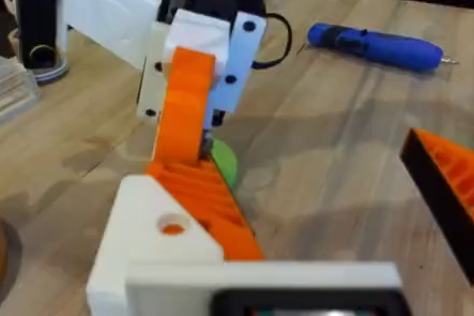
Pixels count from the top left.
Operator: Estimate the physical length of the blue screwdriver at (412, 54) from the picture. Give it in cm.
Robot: 23.3 cm
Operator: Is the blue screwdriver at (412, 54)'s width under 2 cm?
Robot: Nope
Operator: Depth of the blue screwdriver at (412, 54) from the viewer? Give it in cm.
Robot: 56.9 cm
